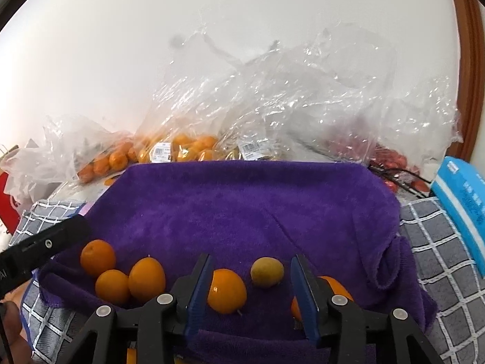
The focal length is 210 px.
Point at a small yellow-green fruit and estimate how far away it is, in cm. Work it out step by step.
Pixel: (267, 272)
Edges: (250, 272), (284, 272)
Span in pixels = 284 - 250 = 34 px
True span: about 2.6 cm
Depth = focal length * true span / span in pixels = 210 * 2.6 / 34 = 16.1 cm
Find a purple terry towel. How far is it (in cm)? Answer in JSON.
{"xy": [248, 212], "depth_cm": 23.1}
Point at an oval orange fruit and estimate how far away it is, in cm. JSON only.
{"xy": [226, 296], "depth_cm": 13.2}
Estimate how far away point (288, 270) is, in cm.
17.1
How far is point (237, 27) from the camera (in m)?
0.27
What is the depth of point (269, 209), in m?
0.23
